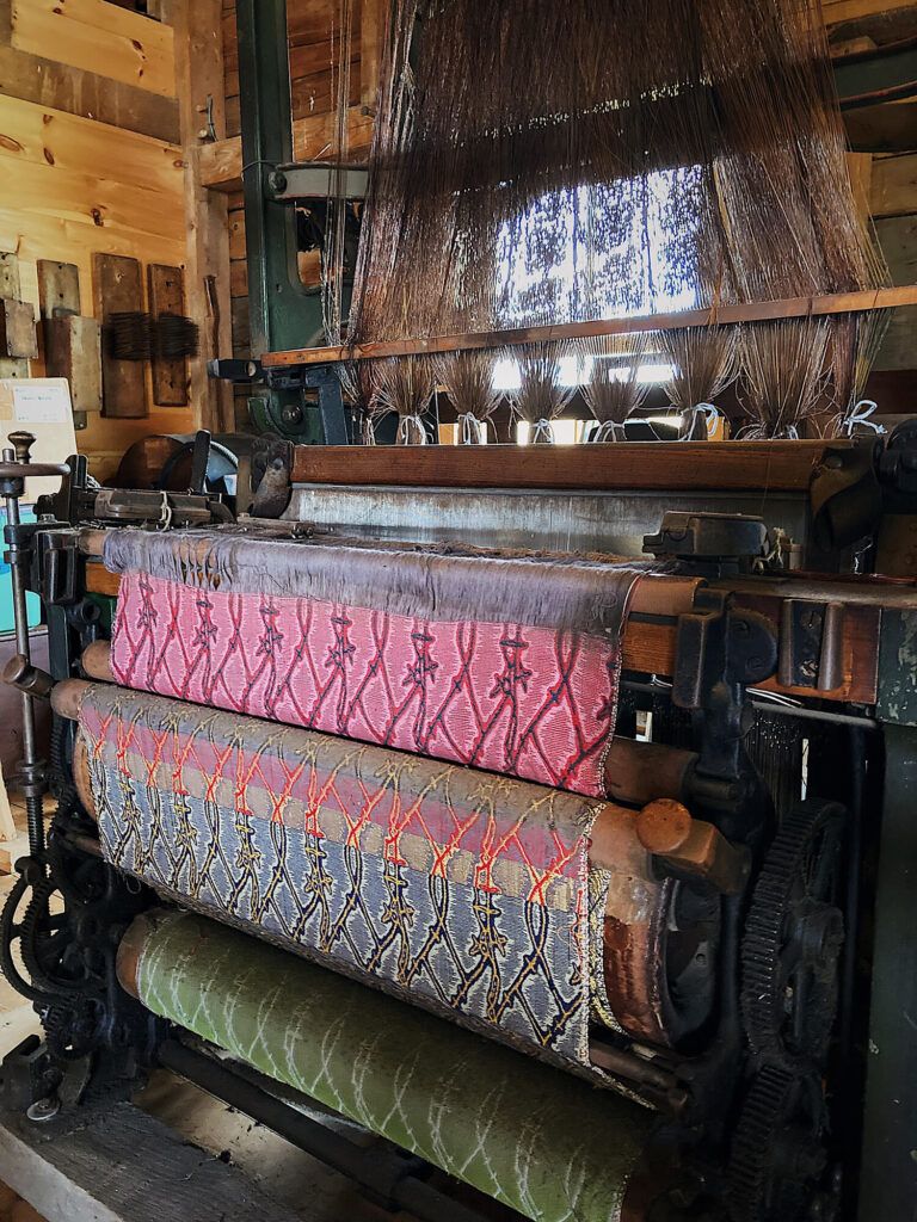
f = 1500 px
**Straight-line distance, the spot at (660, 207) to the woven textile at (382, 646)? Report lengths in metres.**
0.9

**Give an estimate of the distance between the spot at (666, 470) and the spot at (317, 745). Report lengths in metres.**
0.6

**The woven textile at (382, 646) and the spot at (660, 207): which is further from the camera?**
spot at (660, 207)

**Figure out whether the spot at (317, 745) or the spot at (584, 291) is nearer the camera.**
spot at (317, 745)

